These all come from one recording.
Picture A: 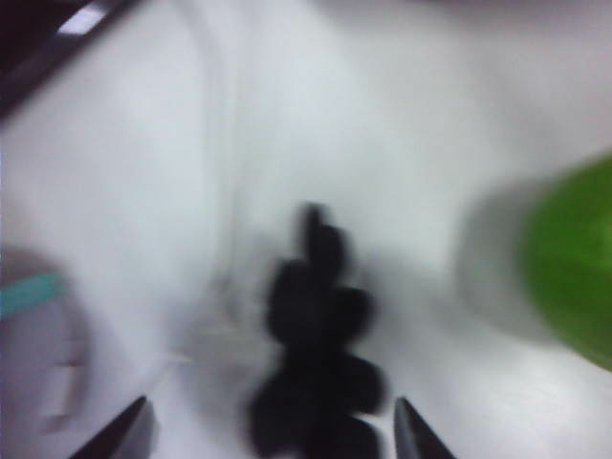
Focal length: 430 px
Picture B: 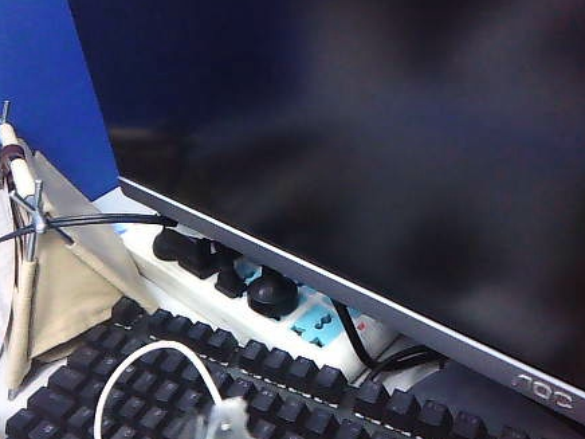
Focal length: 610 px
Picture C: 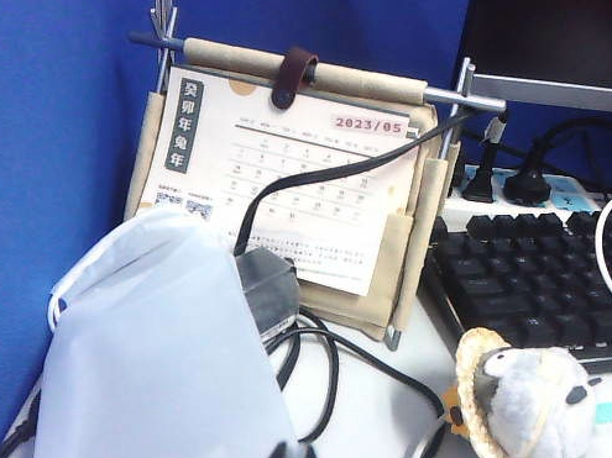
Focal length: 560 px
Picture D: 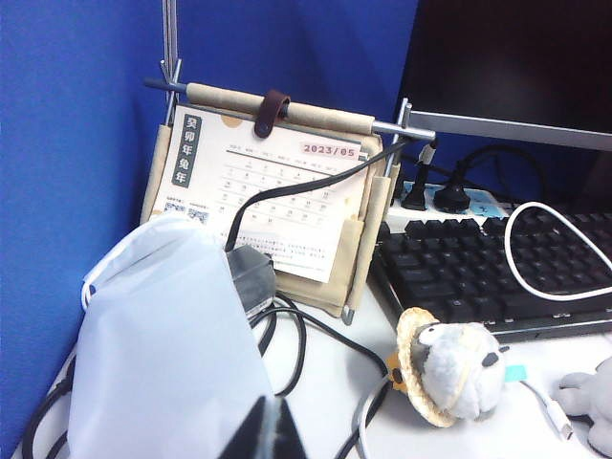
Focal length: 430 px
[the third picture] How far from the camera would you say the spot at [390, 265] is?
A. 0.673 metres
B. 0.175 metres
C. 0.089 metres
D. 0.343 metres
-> D.
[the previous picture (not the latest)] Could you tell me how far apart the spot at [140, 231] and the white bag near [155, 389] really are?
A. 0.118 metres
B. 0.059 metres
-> A.
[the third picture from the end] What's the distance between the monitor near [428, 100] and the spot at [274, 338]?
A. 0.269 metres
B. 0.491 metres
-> A.
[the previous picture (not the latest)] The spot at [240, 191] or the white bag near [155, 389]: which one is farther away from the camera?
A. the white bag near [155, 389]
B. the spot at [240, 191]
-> B.
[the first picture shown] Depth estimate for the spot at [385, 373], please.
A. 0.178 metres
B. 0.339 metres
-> A.
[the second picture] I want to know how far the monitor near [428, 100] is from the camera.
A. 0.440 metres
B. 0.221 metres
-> B.
